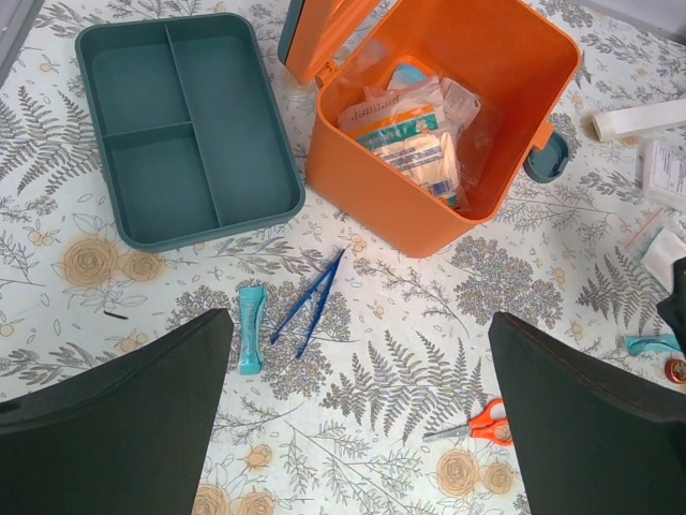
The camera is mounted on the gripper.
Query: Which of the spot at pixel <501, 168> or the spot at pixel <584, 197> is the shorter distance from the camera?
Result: The spot at pixel <501, 168>.
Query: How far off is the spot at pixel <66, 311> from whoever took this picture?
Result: Approximately 38.0 cm.
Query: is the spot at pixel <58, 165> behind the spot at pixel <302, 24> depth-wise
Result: Yes.
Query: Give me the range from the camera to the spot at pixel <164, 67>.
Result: Approximately 45.0 cm.
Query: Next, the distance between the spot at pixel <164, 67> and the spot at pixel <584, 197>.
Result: Approximately 46.2 cm.
